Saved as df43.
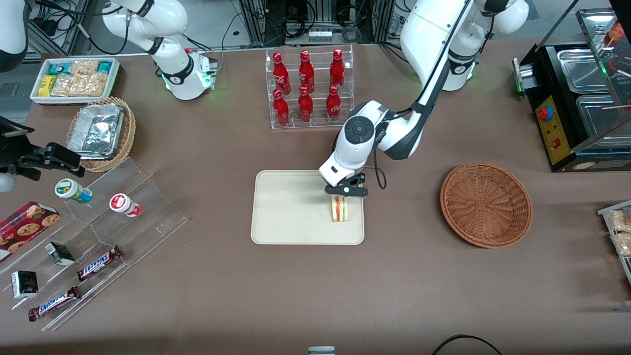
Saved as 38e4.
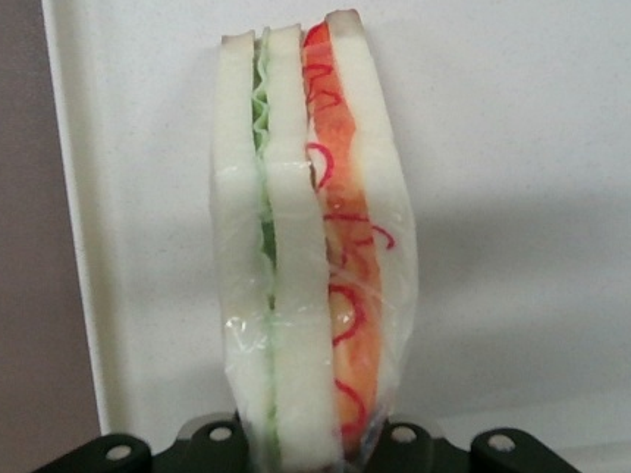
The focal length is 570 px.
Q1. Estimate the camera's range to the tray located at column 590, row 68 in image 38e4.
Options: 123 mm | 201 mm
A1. 201 mm

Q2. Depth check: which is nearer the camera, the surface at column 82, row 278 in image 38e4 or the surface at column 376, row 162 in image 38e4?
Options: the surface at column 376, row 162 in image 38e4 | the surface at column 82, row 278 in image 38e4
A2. the surface at column 376, row 162 in image 38e4

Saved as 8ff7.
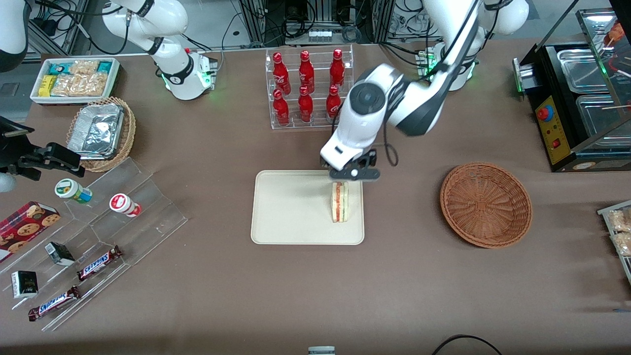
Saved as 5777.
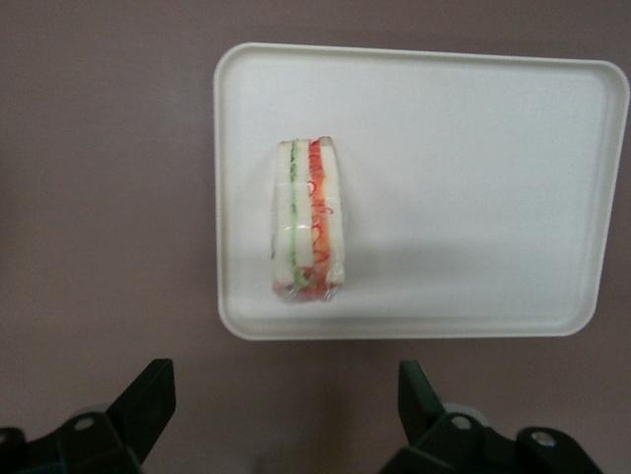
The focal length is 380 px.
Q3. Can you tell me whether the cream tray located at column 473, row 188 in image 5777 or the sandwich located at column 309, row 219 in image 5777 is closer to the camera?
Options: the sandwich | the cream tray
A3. the sandwich

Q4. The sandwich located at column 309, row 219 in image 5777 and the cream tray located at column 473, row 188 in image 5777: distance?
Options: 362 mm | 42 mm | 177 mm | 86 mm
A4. 177 mm

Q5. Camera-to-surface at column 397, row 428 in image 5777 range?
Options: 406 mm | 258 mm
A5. 406 mm

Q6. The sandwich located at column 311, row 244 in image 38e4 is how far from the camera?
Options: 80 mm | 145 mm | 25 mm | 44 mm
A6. 145 mm

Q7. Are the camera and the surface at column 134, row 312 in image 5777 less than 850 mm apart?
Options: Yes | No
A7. Yes

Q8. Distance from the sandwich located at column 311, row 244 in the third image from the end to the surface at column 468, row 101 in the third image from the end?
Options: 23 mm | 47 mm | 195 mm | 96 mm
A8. 96 mm

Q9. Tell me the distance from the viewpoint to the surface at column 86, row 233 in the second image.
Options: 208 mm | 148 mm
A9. 208 mm

